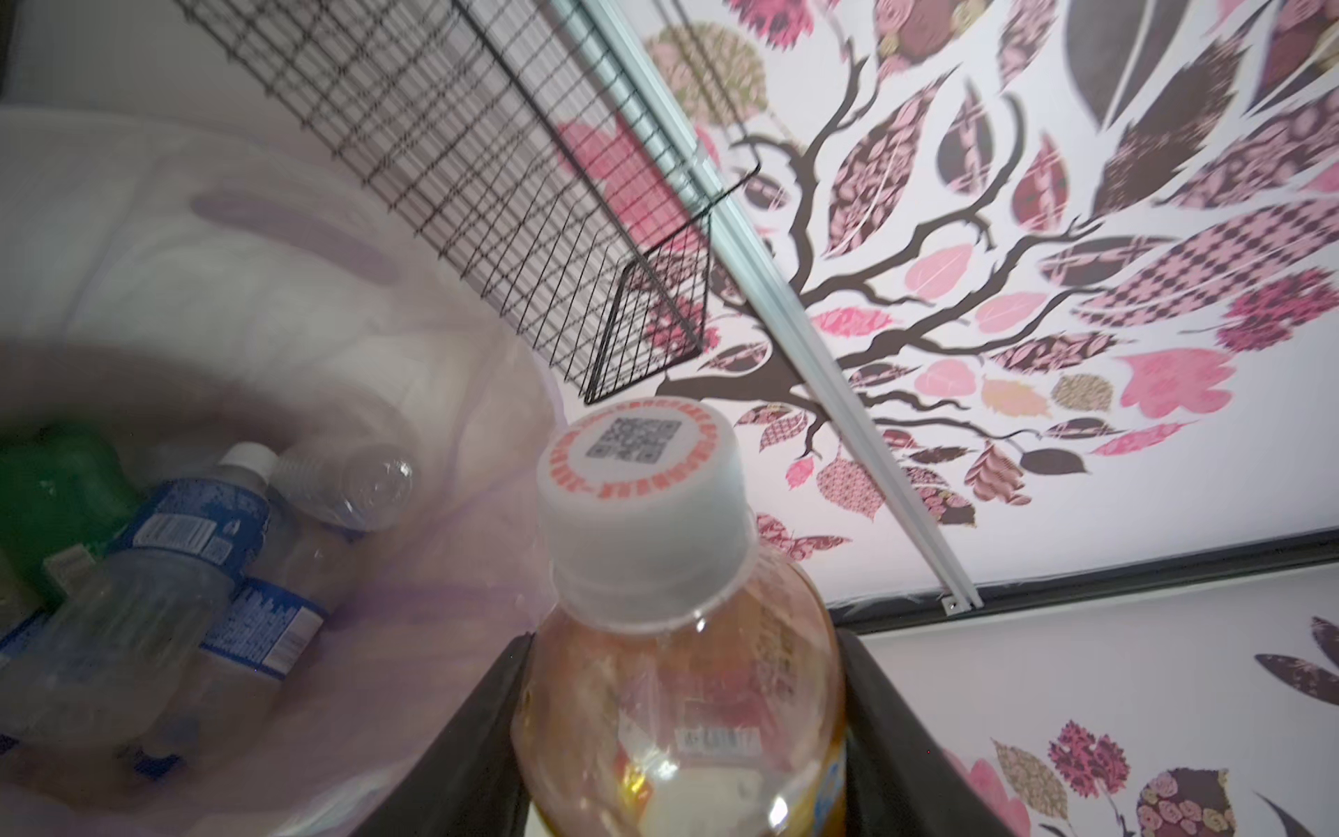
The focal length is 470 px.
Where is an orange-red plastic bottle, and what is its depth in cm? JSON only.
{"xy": [653, 522], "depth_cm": 6.0}
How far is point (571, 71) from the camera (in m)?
0.331
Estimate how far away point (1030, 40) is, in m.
0.297
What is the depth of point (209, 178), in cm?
20.4
